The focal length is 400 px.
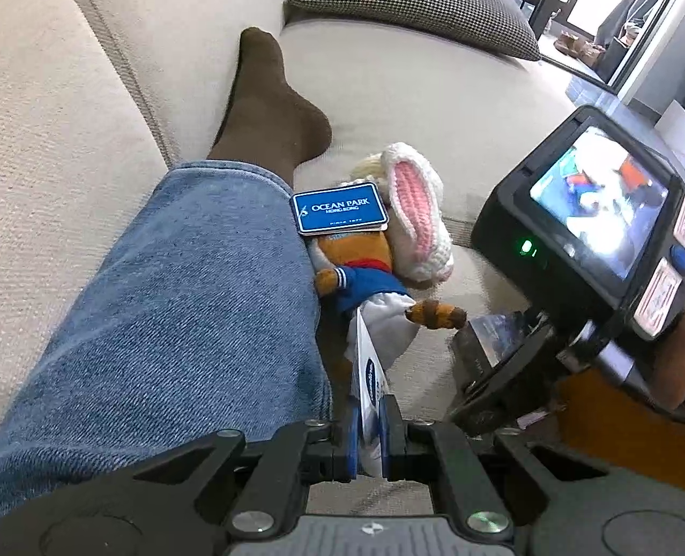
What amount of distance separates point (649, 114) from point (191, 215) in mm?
3179

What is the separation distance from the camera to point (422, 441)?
0.095 meters

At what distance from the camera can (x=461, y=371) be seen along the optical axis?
270 millimetres

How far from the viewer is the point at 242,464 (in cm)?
8.3

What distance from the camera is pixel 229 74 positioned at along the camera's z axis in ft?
1.212

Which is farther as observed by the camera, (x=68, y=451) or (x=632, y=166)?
(x=632, y=166)

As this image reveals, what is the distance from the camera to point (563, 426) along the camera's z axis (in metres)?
0.252

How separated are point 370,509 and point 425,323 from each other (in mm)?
116

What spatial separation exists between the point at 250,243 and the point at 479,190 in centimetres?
29.0

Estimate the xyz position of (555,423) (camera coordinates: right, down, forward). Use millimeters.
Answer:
(164, 111, 258)

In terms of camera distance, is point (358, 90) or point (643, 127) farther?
point (643, 127)

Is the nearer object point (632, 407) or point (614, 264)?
point (614, 264)

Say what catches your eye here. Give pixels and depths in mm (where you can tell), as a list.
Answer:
- flat white snack pouch (367, 375)
- brown sock (267, 108): 353 mm
- jeans-clad leg (165, 317): 142 mm
- beige sofa (423, 102): 487 mm

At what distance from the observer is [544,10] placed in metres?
1.773

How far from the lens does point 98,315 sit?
0.145 meters

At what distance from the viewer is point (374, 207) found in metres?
0.261

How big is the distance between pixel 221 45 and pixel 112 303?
0.325 meters

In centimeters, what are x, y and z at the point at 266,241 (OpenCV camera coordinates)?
(-4.0, -1.9, 20.5)
